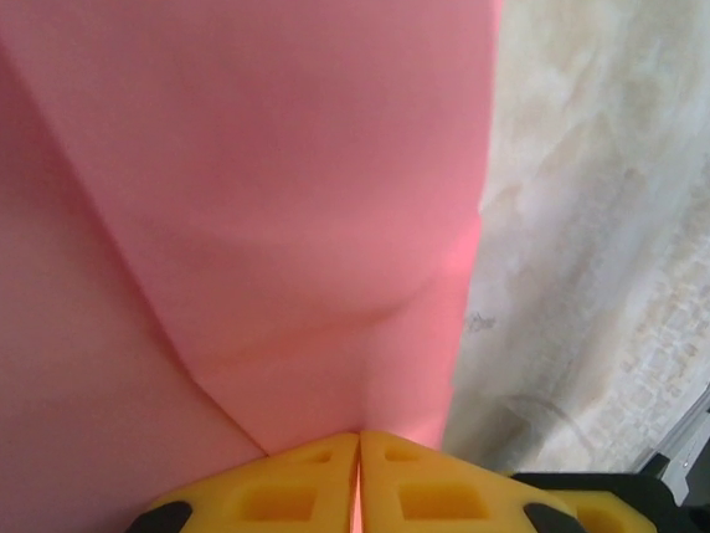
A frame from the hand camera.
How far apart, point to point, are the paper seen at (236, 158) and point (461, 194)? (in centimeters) 4.1 cm
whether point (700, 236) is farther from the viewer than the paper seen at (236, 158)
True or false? true
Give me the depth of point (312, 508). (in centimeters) 6.5 cm
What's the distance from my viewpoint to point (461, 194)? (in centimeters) 8.1 cm
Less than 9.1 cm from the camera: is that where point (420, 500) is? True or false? true
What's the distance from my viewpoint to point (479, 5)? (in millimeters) 68 mm
